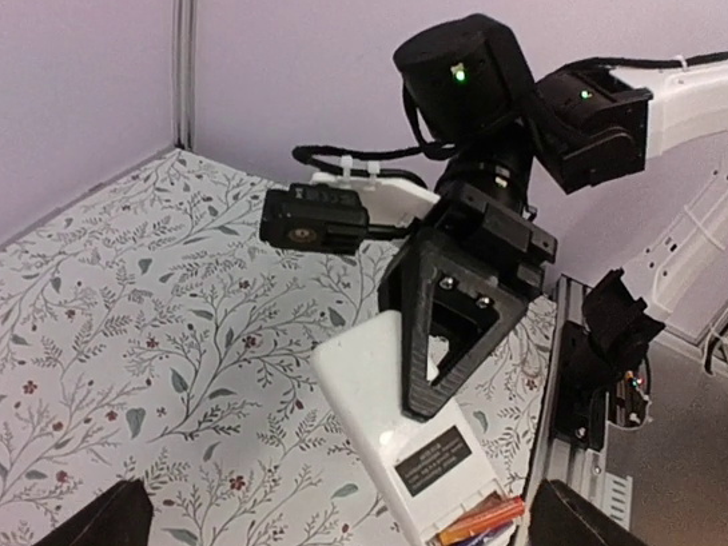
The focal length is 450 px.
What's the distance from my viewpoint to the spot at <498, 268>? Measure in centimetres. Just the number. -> 22.2
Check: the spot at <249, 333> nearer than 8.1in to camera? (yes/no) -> No
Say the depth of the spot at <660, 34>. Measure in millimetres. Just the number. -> 444
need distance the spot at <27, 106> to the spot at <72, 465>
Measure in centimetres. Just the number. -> 47.9
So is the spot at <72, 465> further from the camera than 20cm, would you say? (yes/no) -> Yes
